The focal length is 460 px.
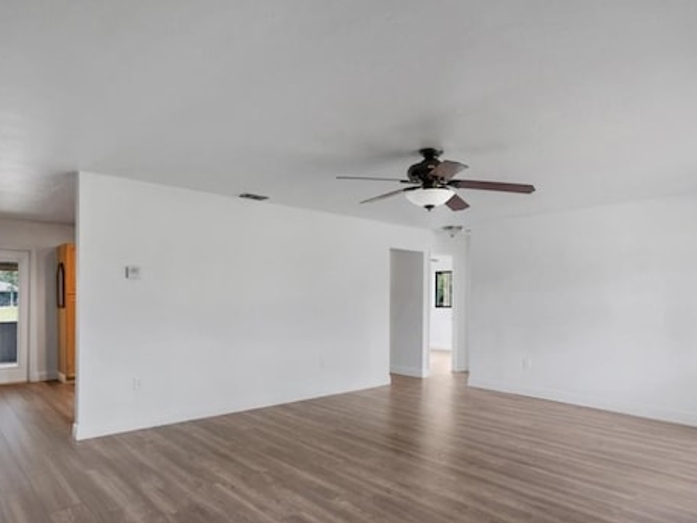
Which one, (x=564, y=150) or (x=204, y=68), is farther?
(x=564, y=150)

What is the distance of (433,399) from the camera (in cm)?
607

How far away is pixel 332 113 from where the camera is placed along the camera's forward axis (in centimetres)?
301

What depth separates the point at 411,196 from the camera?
12.1ft

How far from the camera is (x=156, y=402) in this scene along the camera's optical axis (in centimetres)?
479

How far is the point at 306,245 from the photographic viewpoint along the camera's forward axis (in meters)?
6.22

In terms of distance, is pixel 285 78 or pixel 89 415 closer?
pixel 285 78

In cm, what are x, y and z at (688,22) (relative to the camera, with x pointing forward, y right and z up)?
(200, 142, 99)

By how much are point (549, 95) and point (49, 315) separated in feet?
26.2

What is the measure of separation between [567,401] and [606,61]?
15.6ft

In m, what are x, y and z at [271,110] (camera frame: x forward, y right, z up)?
(3.01, -0.48, 0.93)

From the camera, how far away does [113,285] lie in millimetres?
4604

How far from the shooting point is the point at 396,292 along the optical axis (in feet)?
28.0

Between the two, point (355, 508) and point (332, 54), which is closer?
point (332, 54)

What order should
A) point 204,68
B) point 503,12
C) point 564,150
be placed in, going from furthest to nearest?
point 564,150 → point 204,68 → point 503,12

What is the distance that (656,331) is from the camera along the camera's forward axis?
515 cm

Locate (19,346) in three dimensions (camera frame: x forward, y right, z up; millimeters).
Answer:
(7340, -5186, -1360)

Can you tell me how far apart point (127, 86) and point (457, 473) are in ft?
11.2

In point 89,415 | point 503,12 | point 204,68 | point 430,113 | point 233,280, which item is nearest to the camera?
point 503,12

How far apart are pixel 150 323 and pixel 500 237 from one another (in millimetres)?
4813

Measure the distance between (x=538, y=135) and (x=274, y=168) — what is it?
2243 millimetres

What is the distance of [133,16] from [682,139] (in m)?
3.57

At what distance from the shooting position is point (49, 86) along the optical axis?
2724mm
